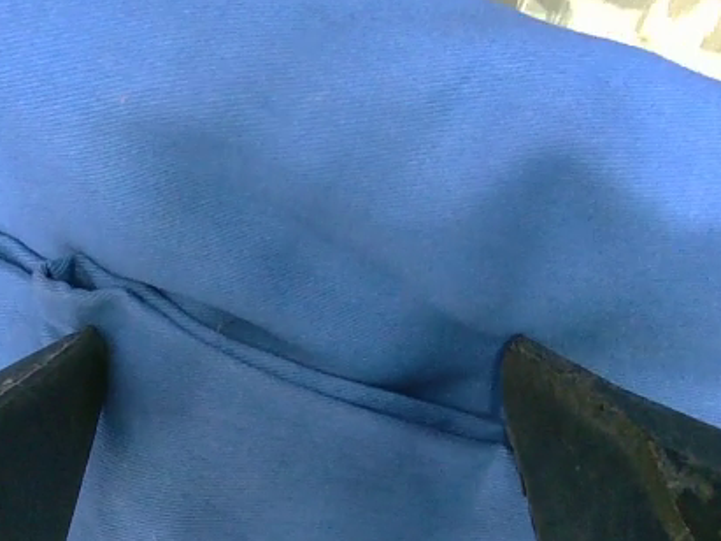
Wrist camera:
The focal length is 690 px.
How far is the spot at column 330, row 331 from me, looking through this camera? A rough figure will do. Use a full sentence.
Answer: The spot at column 330, row 331 has a depth from the camera of 14 centimeters.
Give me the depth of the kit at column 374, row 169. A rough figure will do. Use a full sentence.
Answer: From the viewpoint of this photo, the kit at column 374, row 169 is 13 centimeters away.
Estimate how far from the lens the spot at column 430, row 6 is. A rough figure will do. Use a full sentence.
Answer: The z-distance from the camera to the spot at column 430, row 6 is 13 centimeters.
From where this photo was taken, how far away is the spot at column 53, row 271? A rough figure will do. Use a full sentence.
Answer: The estimated depth of the spot at column 53, row 271 from the camera is 14 centimeters.
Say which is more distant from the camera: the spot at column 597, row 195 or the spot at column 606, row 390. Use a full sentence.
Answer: Of the two, the spot at column 597, row 195 and the spot at column 606, row 390, the farther is the spot at column 597, row 195.
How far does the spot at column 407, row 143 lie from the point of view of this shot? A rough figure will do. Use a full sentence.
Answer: The range from the camera to the spot at column 407, row 143 is 13 centimeters.
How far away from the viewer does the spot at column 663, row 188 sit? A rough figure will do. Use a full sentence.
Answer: In camera coordinates, the spot at column 663, row 188 has a depth of 13 centimeters.
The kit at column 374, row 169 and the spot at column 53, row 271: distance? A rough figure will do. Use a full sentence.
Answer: The spot at column 53, row 271 lies at a distance from the kit at column 374, row 169 of about 7 centimeters.
